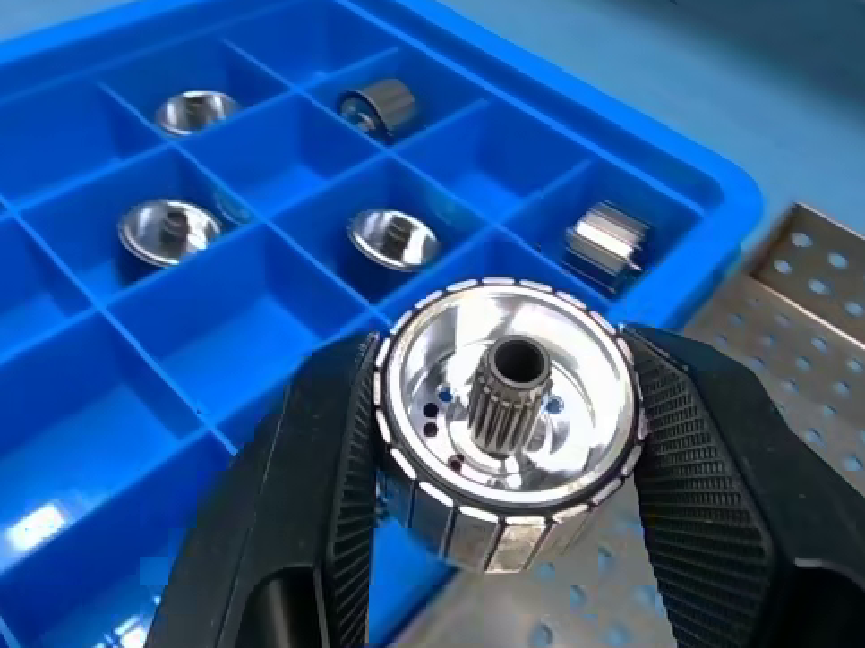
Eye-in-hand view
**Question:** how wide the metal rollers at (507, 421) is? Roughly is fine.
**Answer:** Roughly 3 cm.

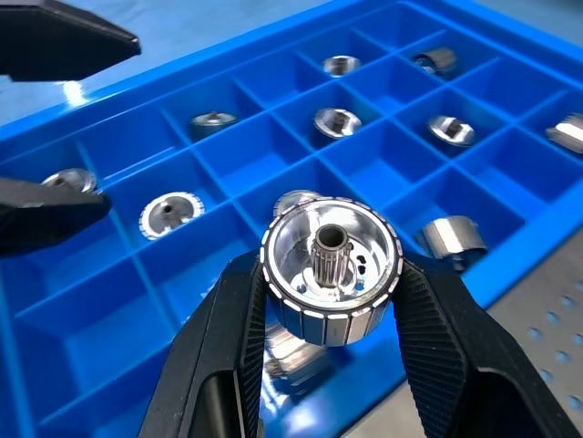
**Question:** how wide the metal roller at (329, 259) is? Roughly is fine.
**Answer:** Roughly 3 cm.

